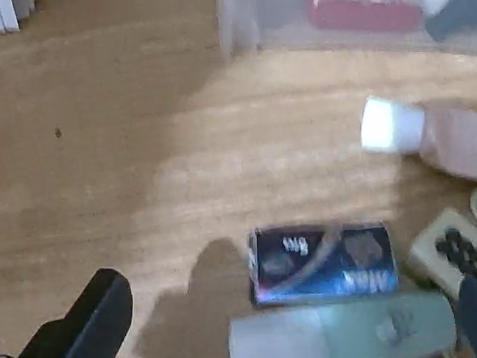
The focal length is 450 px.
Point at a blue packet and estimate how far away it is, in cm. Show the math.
Position in the image: (324, 264)
Edge pixels: (248, 269), (394, 257)
Apparent span = sqrt((394 - 248)**2 + (269 - 257)**2) = 146 px
Actual span ~ 5.0 cm
Depth = focal length * actual span / apparent span = 450 * 5.0 / 146 = 15.4 cm
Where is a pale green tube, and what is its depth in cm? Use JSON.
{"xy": [342, 339], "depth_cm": 12.7}
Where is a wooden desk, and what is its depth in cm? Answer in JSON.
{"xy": [17, 192], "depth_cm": 16.2}
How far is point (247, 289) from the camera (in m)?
0.149
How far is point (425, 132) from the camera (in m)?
0.171
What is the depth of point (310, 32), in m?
0.213
